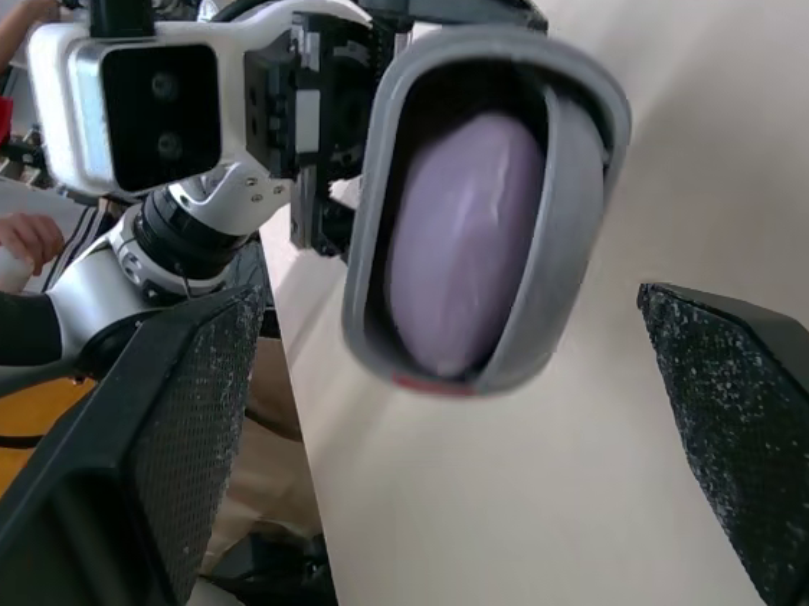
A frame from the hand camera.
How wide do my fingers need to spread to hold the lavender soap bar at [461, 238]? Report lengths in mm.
Approx. 20 millimeters
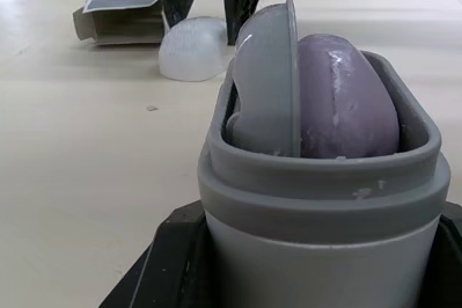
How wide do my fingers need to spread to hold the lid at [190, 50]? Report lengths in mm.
Approx. 45 millimeters
